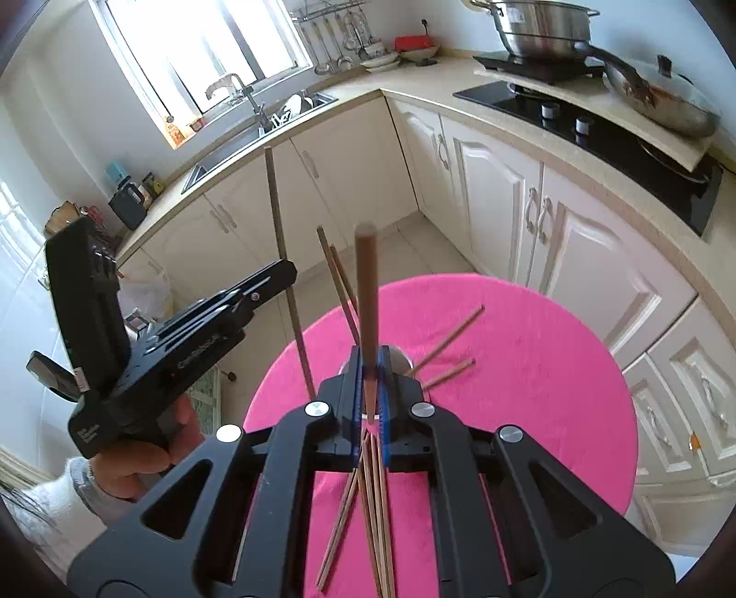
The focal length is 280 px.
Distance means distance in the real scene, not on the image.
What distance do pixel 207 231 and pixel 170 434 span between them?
1.198 meters

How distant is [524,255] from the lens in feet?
2.414

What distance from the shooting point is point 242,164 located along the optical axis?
0.971 meters

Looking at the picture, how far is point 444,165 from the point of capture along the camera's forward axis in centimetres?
90.6

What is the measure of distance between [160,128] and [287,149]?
912mm

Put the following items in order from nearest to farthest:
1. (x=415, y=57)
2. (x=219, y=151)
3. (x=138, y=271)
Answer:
(x=138, y=271) < (x=415, y=57) < (x=219, y=151)

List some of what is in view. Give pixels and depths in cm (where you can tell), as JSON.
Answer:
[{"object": "pink cloth", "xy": [528, 368], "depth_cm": 31.1}, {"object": "brown chopstick", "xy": [366, 294]}]

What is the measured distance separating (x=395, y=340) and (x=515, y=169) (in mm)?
492

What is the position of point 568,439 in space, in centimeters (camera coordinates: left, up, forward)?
(-23.7, -18.6, 23.9)

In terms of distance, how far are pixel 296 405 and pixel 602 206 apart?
0.608 metres

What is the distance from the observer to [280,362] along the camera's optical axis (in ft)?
1.434

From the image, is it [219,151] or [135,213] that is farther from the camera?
[219,151]

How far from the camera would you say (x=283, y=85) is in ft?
4.045

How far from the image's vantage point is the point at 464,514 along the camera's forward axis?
0.042 m

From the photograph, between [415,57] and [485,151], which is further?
[415,57]

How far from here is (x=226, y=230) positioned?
113.3 centimetres

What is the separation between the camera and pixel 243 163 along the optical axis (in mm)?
974

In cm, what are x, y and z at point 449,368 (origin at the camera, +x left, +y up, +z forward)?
(-10.3, -11.0, 34.9)
